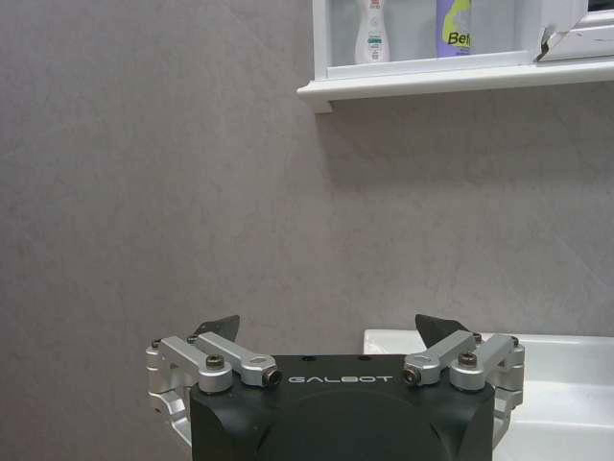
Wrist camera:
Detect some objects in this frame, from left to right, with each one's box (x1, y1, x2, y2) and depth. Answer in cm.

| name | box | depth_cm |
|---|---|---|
| white wall cabinet | [297, 0, 614, 112] | 52.4 |
| white plastic bottle | [355, 0, 390, 63] | 51.7 |
| white sink | [364, 329, 614, 461] | 50.8 |
| purple bottle | [437, 0, 472, 58] | 48.8 |

